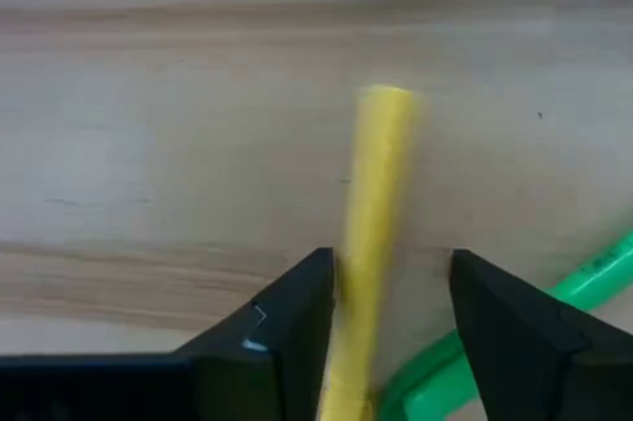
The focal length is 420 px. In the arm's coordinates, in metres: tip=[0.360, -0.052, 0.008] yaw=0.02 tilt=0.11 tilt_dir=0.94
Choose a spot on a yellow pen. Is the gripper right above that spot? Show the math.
Yellow pen: pixel (370, 204)
Spot straight below the gripper: (392, 265)
Offset right in the picture: about -0.007 m
Offset up in the picture: about 0.019 m
Picture right, in the arm's axes = (cos(yaw), sin(yaw)) = (cos(0.02), sin(0.02)) = (1.000, 0.020)
Picture up, in the arm's axes = (-sin(yaw), cos(yaw)) = (-0.020, 1.000)
Move = offset right * picture right + offset up * picture up = -0.007 * (1.000, 0.020) + 0.019 * (-0.020, 1.000) = (-0.007, 0.019) m
New position = tip + move = (0.360, -0.052) + (-0.007, 0.019) = (0.353, -0.033) m
Length of the move = sqrt((-0.007)^2 + 0.019^2) = 0.02025 m
Lined up (within 0.02 m)? 0.02025 >= 0.02, so no
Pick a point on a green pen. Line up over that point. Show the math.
Green pen: pixel (608, 274)
Spot straight below the gripper: (392, 265)
Offset right in the picture: about 0.052 m
Offset up in the picture: about 0.001 m
Picture right, in the arm's axes = (cos(yaw), sin(yaw)) = (cos(0.02), sin(0.02)) = (1.000, 0.020)
Picture up, in the arm's axes = (-sin(yaw), cos(yaw)) = (-0.020, 1.000)
Move = offset right * picture right + offset up * picture up = 0.052 * (1.000, 0.020) + 0.001 * (-0.020, 1.000) = (0.052, 0.002) m
New position = tip + move = (0.360, -0.052) + (0.052, 0.002) = (0.412, -0.050) m
Length of the move = sqrt(0.052^2 + 0.002^2) = 0.052 m
Already lined up (within 0.02 m)? 0.052 >= 0.02, so no
